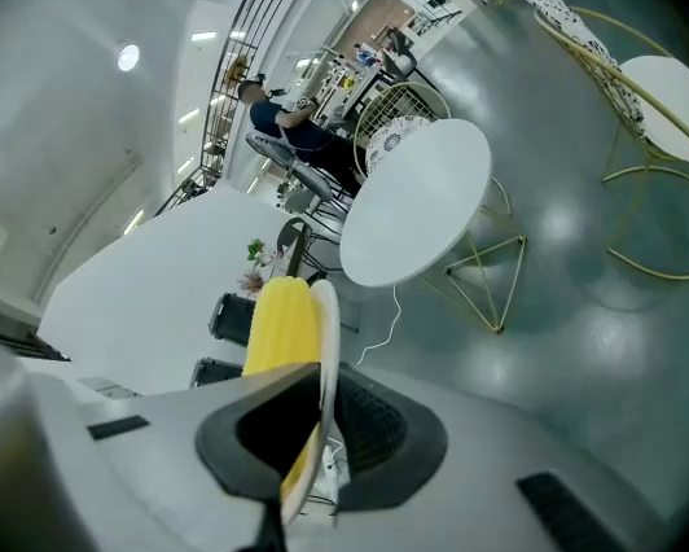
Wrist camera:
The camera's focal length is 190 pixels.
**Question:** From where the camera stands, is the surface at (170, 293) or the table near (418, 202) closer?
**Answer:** the table near (418, 202)

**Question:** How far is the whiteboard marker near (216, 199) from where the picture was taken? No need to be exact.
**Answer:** I can't answer that: there isn't a whiteboard marker in the photo.

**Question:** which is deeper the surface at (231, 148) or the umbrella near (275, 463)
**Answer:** This photo doesn't show any umbrella.

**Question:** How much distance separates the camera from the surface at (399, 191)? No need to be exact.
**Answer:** about 0.5 meters

